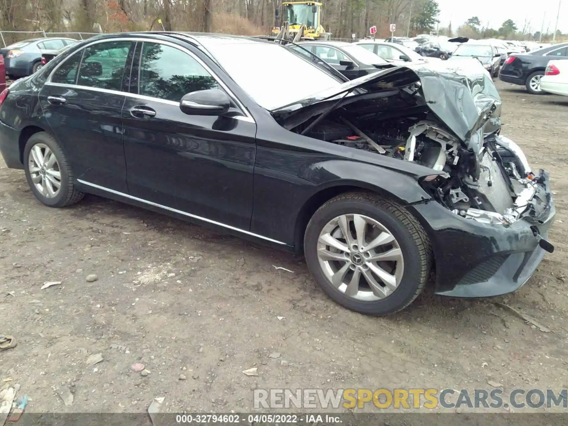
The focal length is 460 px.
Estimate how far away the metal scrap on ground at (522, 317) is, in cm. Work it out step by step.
Opposite edges: (497, 302), (549, 332)
Physical span ≈ 39.6 cm
Span in pixels = √((549 − 497)² + (332 − 302)²) = 60 px
Distance from the camera = focal length × physical span / span in pixels = 460 × 39.6 / 60 = 303.6 cm
